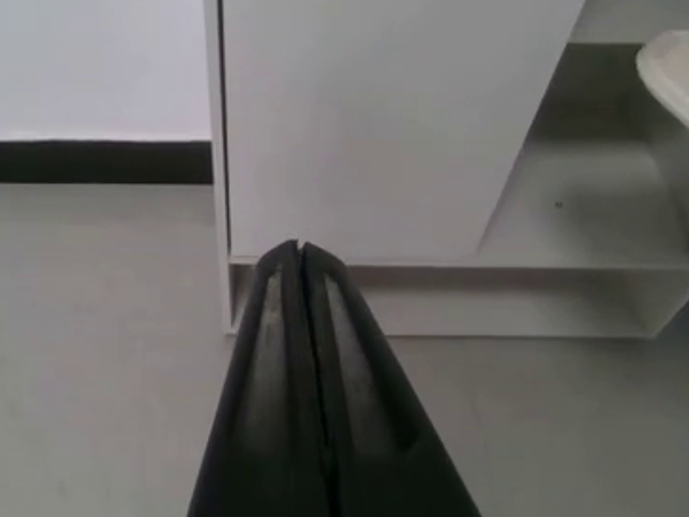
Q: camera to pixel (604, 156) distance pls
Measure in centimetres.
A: Roughly 67.4 cm.
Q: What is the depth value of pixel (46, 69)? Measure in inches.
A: About 24.9 in from the camera.
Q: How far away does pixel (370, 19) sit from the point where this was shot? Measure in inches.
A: It's roughly 15.4 in from the lens.
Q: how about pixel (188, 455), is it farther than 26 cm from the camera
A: Yes
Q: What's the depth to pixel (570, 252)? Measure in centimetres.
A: Close to 59.8 cm.
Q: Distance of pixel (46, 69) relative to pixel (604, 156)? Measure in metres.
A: I'd say 0.589 m.
